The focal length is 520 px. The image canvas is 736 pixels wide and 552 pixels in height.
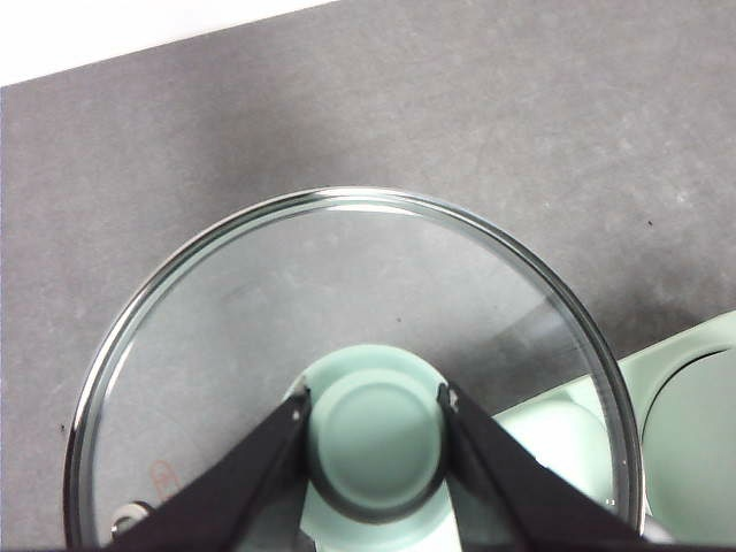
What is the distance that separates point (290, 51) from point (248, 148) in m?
0.101

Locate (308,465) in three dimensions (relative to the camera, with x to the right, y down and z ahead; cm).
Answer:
(-1.4, 3.8, 10.5)

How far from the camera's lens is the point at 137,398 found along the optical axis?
13.85 inches

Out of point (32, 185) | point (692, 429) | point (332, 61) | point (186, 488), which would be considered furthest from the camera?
point (332, 61)

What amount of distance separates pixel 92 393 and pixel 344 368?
0.075 meters

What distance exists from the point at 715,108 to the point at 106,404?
1.736ft

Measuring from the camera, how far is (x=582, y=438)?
0.281 meters

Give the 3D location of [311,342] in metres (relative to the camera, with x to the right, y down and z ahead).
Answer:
(-0.047, 0.047, 0.372)

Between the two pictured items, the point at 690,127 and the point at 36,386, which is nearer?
the point at 36,386

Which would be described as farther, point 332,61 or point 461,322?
point 332,61

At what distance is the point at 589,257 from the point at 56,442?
39.9cm

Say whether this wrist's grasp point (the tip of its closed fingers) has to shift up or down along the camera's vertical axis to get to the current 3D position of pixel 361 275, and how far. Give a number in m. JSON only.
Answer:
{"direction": "up", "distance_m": 0.030}

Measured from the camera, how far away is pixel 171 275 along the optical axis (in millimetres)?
151

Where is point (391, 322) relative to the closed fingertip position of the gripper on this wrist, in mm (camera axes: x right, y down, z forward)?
(10, 4, 258)

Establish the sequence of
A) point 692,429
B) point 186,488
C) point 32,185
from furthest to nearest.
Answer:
point 32,185, point 692,429, point 186,488

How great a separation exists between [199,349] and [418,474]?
29.6cm

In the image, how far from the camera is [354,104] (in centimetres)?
43.8

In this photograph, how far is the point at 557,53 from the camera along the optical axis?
472mm

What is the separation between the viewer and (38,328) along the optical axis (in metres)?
0.359

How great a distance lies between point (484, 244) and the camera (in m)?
0.167

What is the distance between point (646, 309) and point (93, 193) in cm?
42.7

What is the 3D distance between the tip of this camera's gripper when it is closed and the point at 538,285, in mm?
71

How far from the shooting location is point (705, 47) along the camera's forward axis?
1.604 ft

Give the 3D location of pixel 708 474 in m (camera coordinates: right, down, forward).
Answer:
(0.161, 0.096, 0.254)

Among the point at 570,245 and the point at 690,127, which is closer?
the point at 570,245

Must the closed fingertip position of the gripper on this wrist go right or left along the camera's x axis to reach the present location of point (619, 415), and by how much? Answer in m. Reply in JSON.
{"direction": "right", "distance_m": 0.068}

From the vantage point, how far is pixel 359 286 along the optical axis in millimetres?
384
